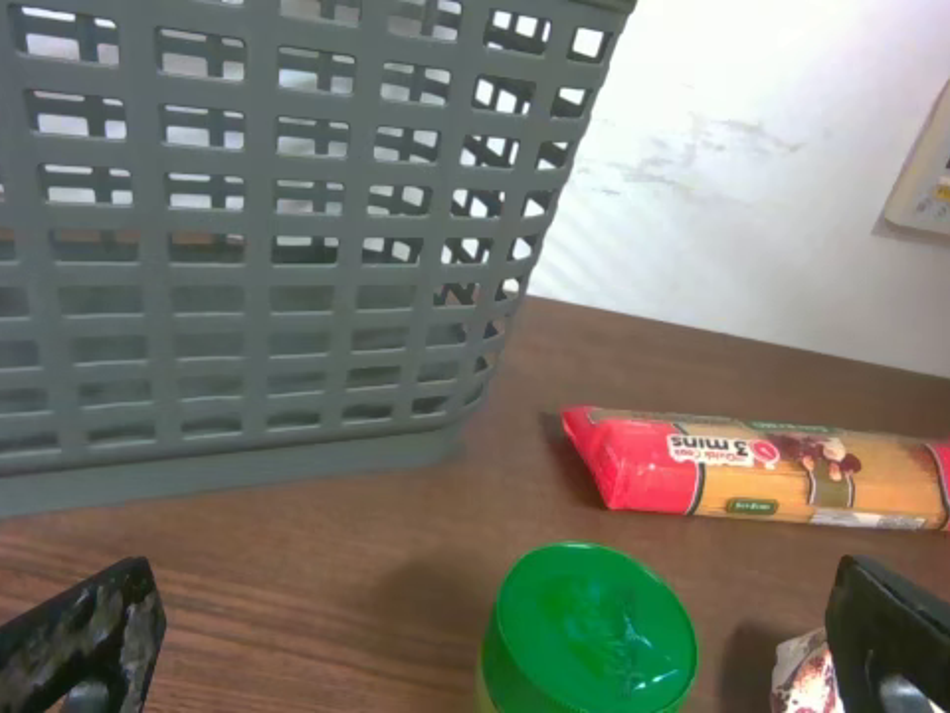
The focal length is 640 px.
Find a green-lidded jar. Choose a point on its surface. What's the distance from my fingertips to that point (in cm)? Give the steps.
Where the fingertips would meet: at (497, 590), depth ≈ 9.5 cm
Green-lidded jar: at (590, 644), depth ≈ 19.2 cm
Ahead = object depth - fingertip depth = 19.2 - 9.5 = 9.7 cm
Right of the fingertips ≈ 2.8 cm
Down from the fingertips ≈ 5.2 cm
Straight-line distance = sqrt(ahead^2 + right^2 + down^2) = sqrt(9.7^2 + 2.8^2 + 5.2^2) = 11.4 cm
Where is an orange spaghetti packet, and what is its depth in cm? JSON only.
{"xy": [677, 464], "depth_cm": 37.0}
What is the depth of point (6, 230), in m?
0.210
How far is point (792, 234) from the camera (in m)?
0.591
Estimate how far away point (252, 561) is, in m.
0.296
